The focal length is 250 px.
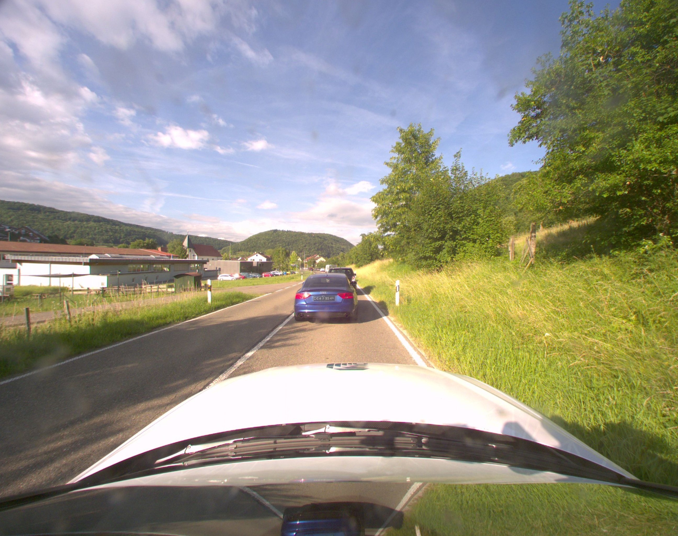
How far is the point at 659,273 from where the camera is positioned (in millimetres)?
5068

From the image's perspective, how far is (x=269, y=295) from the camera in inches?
589

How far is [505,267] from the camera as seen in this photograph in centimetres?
1020

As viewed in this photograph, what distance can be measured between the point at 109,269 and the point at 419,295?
5682cm

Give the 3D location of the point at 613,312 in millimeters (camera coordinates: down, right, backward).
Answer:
(792, 4696, -4422)

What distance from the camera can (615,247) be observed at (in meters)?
6.79

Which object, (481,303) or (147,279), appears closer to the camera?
(481,303)

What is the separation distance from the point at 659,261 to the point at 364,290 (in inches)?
535

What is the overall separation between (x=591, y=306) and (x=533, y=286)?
135 centimetres

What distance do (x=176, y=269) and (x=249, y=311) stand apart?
65.0 meters

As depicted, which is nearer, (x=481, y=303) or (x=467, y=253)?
(x=481, y=303)

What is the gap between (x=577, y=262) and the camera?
7214 millimetres

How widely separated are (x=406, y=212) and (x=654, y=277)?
18.1 metres

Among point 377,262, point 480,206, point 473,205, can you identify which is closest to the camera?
point 473,205

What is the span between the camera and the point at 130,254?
68567 millimetres

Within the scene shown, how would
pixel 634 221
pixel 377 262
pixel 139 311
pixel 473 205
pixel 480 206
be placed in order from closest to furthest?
pixel 634 221, pixel 139 311, pixel 473 205, pixel 480 206, pixel 377 262

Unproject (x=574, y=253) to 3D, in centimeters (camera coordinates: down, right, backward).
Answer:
(-42, 775, -853)

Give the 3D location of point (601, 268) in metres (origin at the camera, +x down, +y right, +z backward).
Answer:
(0.05, 5.96, -5.86)

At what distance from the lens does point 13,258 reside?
4169 centimetres

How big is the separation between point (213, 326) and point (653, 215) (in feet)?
36.2

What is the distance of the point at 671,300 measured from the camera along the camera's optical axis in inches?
157

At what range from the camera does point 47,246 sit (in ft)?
182

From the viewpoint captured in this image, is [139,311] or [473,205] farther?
[473,205]
